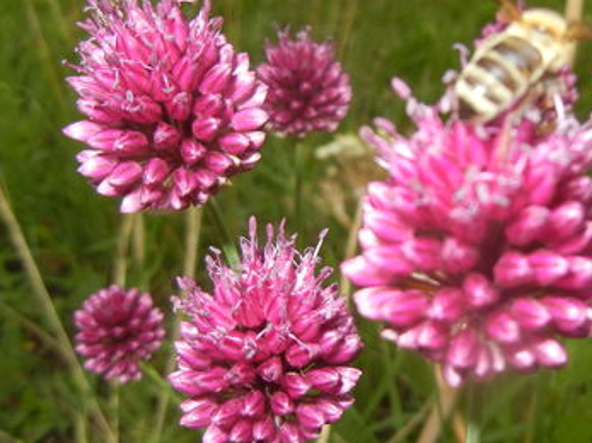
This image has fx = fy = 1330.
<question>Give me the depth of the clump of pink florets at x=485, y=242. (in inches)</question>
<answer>Around 5.3 in</answer>
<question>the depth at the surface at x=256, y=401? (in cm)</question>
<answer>Around 14.5 cm</answer>
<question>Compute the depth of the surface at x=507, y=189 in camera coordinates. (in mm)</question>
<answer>Around 131 mm</answer>
